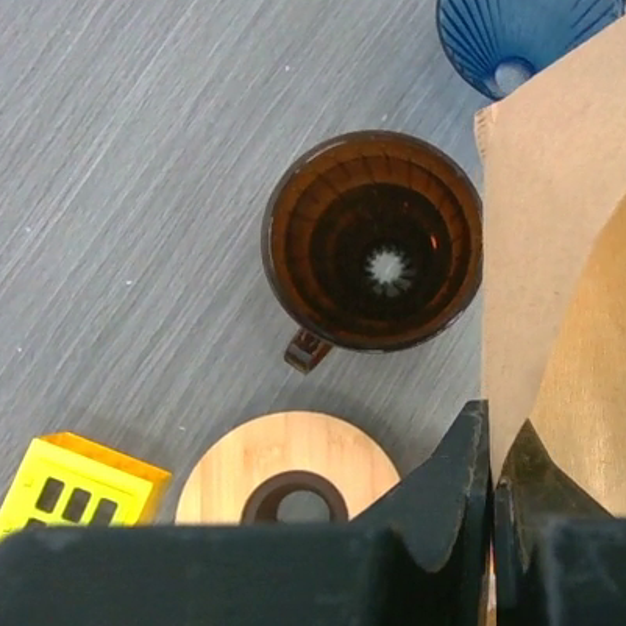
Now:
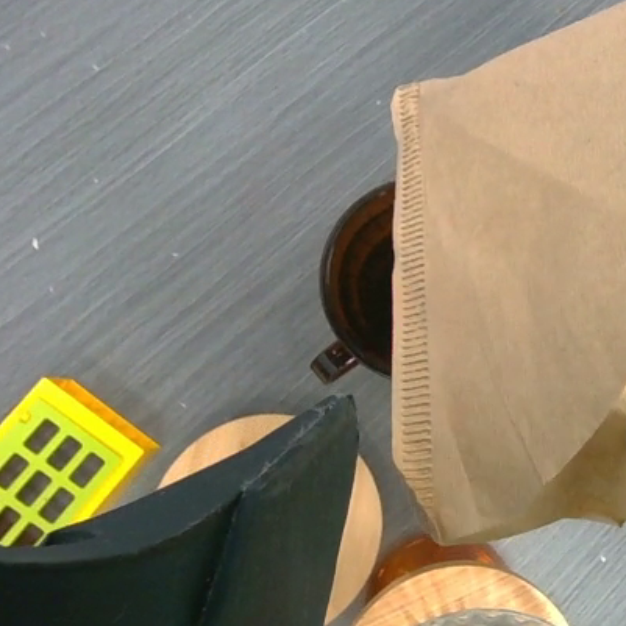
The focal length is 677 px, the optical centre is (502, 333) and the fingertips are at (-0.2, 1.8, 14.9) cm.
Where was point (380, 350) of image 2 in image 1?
[351, 327]
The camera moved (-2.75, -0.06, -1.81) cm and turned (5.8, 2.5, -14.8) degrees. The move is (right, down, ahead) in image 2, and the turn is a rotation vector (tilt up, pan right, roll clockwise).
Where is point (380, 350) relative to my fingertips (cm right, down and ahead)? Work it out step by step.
Match in image 1: (351, 327)
Lens distortion: small
Corrected for the turn = (351, 327) rotated by (-5.8, -2.5, 14.8) degrees = (318, 352)
Parallax in x = 318 - 380 = -62 px
Pixels from centre = 318 - 502 = -184 px
Depth = (focal length × move right - pixels from centre × move ahead) / parallax = (677 × (-2.75) - (-184) × (-1.81)) / (-62) = (-1861.75 - 333.04) / (-62) = -2194.79 / (-62) = 35.4 cm
Right of the camera = (x - centre x) × depth / focal length = (380 - 502) × 35.4 / 677 = -6.4 cm
Down from the camera = (y - centre y) × depth / focal length = (350 - 333) × 35.4 / 677 = 0.9 cm
Offset = (right, down, depth) - fingertips = (-6.4, 0.9, 35.4) - (-0.2, 1.8, 14.9) = (-6.2, -0.9, 20.5) cm
Between the fingers? no
